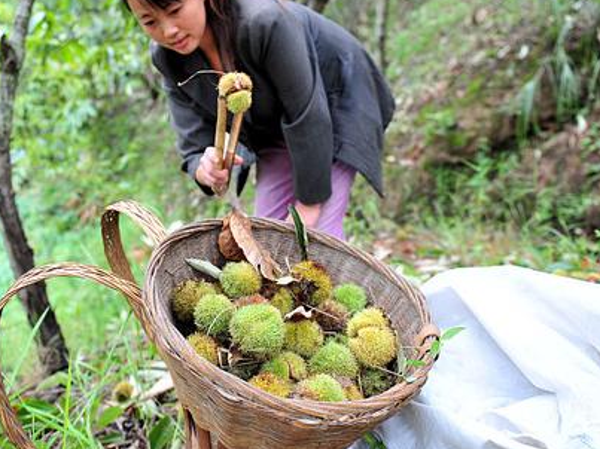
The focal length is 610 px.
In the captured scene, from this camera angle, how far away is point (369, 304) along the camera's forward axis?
147 cm

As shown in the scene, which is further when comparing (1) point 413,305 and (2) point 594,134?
(2) point 594,134

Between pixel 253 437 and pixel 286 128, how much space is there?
966 millimetres

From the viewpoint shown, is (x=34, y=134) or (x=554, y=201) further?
(x=34, y=134)

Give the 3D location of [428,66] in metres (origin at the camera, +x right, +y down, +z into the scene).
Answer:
(0.98, -1.23, 4.80)

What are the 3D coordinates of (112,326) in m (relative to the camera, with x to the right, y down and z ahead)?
(-0.94, 0.51, 2.96)

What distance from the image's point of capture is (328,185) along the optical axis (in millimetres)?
1836

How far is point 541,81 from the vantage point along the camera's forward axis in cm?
387

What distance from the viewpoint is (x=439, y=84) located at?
4.46 meters

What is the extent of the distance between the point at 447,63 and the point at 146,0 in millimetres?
3567

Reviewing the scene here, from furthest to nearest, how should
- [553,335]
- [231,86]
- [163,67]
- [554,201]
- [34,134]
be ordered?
[34,134]
[554,201]
[163,67]
[553,335]
[231,86]

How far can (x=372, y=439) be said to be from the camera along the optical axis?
141 cm

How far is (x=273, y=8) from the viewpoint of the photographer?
1624 mm

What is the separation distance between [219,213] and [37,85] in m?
2.30

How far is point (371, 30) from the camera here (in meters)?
6.09

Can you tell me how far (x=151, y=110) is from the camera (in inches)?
239

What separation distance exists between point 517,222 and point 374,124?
1.83 metres

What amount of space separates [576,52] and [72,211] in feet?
13.8

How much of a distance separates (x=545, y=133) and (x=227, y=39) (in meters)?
2.75

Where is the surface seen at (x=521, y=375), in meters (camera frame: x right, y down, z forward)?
(0.54, 0.37, 1.54)

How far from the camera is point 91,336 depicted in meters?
2.96

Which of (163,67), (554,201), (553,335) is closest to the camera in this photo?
(553,335)
